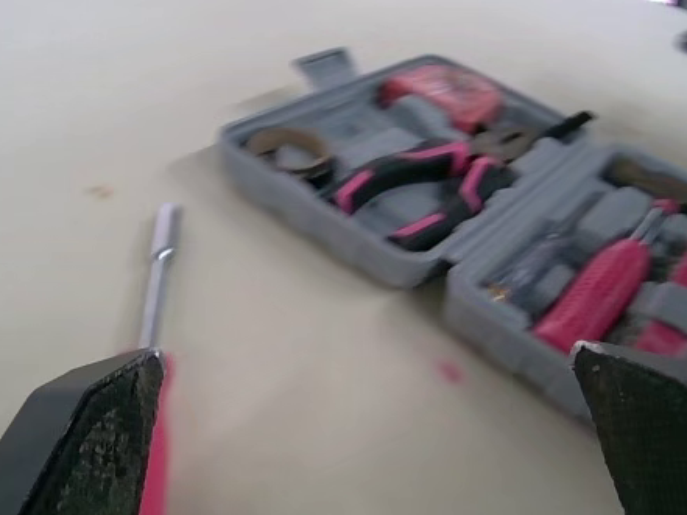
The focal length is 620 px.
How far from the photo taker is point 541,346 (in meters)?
0.212

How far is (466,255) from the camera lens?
0.245 meters

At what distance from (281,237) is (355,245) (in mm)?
35

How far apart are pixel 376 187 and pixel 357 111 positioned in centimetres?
8.6

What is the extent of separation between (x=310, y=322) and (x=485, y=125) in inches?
7.49

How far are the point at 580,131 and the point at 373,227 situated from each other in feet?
0.585

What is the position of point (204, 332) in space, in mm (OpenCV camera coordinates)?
(-49, 27, 211)

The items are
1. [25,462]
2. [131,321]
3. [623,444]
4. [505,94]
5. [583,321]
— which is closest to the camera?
[25,462]

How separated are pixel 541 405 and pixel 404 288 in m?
0.067

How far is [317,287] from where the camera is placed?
0.790 feet

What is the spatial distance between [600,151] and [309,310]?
210 millimetres

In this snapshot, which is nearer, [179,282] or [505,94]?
[179,282]

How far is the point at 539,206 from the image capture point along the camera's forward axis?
0.287 metres

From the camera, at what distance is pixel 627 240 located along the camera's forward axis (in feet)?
0.940

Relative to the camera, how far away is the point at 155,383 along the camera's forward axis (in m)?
0.097

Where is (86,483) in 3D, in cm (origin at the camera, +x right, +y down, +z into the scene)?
(-2.9, 2.6, 6.6)

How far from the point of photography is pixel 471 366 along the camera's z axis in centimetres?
22.6

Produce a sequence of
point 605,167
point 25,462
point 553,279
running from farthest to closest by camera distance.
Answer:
point 605,167, point 553,279, point 25,462

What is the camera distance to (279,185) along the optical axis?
26.0 centimetres

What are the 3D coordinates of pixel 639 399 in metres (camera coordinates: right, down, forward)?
(0.041, 0.020, 0.085)

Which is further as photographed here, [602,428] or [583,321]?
[583,321]

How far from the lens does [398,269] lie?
238 millimetres

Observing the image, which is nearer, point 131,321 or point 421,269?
point 131,321
